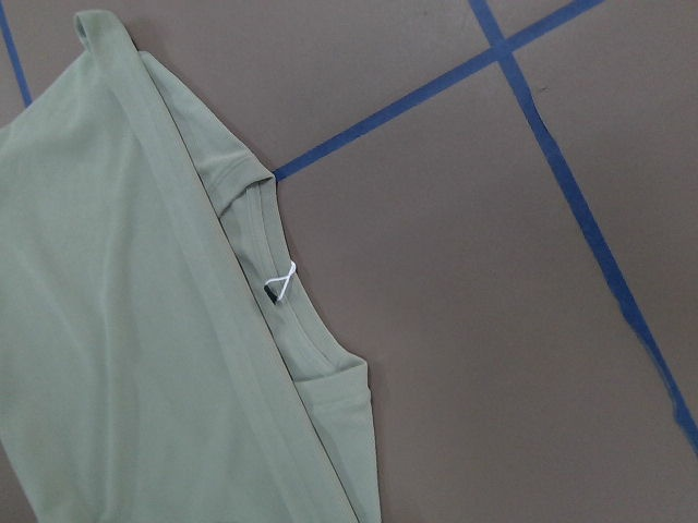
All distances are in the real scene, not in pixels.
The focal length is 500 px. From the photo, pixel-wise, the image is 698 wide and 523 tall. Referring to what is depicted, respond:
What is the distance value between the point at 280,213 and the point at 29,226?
26.2 centimetres

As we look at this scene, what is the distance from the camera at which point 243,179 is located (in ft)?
1.296

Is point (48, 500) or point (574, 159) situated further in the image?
point (48, 500)

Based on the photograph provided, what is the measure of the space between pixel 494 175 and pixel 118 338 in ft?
1.089

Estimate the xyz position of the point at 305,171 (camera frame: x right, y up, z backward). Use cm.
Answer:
(-3.4, 6.7, -38.1)

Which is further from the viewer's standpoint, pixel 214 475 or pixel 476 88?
pixel 214 475

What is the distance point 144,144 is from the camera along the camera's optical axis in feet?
1.410

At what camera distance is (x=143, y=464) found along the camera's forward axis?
415 millimetres

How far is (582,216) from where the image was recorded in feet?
1.045

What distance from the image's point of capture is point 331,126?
376 millimetres

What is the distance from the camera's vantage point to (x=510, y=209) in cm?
33.3

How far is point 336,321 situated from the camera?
37.1 centimetres

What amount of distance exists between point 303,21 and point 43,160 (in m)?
0.280

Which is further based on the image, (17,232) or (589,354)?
(17,232)

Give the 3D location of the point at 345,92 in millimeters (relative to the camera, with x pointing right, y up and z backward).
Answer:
(-4, 125, -374)

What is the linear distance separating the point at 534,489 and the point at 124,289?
0.352m

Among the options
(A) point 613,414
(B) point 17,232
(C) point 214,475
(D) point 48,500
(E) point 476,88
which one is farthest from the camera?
(B) point 17,232

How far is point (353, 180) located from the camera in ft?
1.210

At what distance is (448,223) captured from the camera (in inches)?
13.61

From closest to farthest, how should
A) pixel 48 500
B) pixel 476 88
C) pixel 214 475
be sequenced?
pixel 476 88 → pixel 214 475 → pixel 48 500

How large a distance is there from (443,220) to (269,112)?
0.161m

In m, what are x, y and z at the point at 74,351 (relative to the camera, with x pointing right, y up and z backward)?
(-0.244, -0.081, -0.446)

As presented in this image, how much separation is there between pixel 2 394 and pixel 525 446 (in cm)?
46.4
